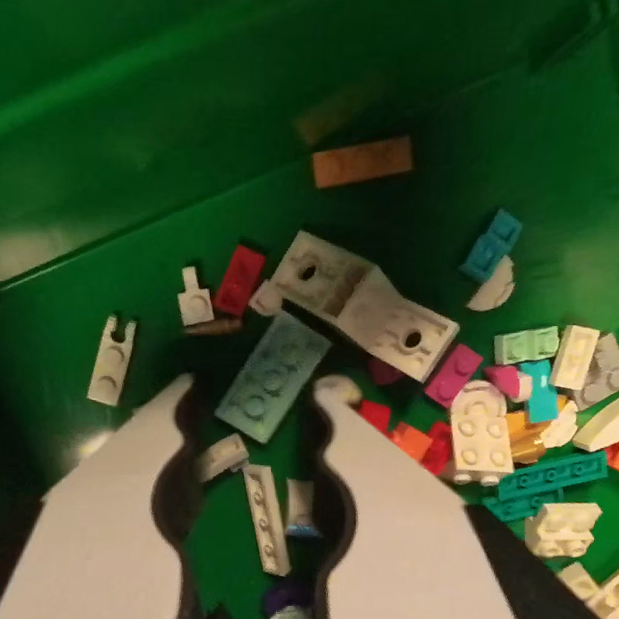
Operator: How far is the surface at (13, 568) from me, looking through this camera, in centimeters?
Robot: 7.1 cm
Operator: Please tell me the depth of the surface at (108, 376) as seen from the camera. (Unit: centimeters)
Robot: 14.5 cm
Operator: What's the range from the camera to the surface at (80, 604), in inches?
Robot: 2.6 in
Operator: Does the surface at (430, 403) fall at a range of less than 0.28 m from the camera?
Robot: yes
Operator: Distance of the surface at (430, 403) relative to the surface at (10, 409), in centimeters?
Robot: 11.4 cm
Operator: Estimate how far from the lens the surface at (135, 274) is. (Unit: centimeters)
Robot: 15.0 cm
